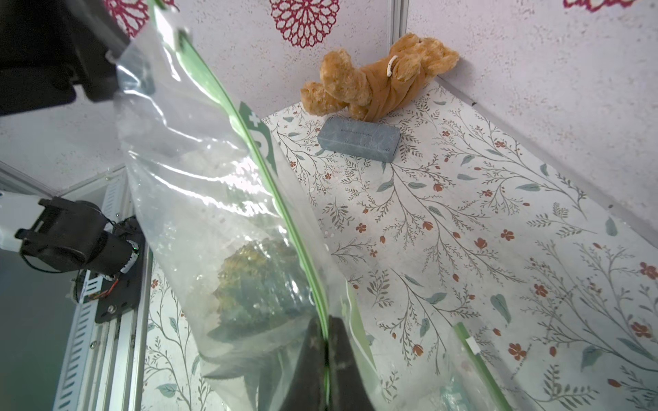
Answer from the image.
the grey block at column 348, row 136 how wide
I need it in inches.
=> 2.8 in
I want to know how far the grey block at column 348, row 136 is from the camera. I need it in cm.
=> 46.9 cm
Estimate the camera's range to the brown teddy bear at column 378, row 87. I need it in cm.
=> 44.1 cm
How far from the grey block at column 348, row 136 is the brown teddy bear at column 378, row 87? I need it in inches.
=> 3.9 in
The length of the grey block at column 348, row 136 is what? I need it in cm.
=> 16.1 cm
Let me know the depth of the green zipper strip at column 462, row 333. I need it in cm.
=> 28.8 cm
